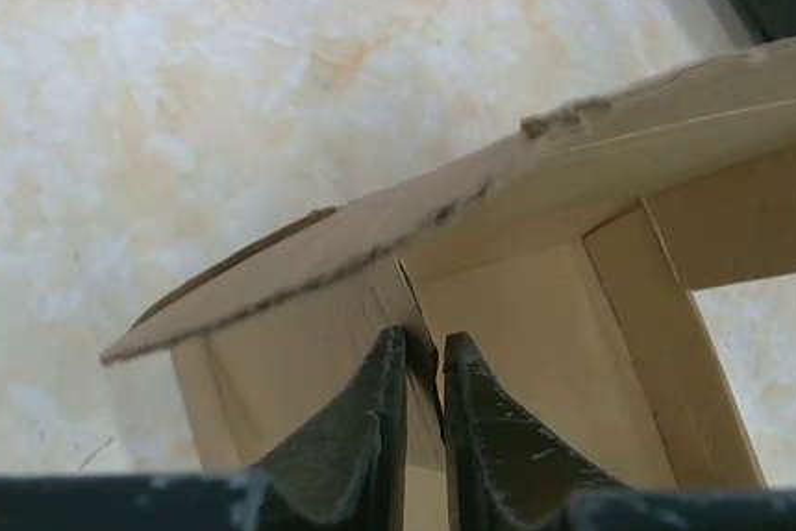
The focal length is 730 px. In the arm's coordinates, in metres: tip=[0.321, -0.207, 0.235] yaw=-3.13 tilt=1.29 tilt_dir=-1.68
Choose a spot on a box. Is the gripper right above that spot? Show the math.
Box: at (604, 224)
Spot straight below the gripper: (257, 467)
Error right in the image ≈ 0.179 m
Error up in the image ≈ 0.140 m
Image right, in the arm's axes = (cos(yaw), sin(yaw)) = (cos(-3.13), sin(-3.13)) = (-1.000, -0.012)
Image up, in the arm's axes = (-sin(yaw), cos(yaw)) = (0.012, -1.000)
Move = error right × image right + error up × image up = 0.179 × (-1.000, -0.012) + 0.140 × (0.012, -1.000) = (-0.177, -0.142) m
New position = tip + move = (0.321, -0.207) + (-0.177, -0.142) = (0.144, -0.349) m
Distance to move = √((-0.177)² + (-0.142)²) = 0.227 m
Lined up (within 0.02 m)? 0.227 ≥ 0.02, so no
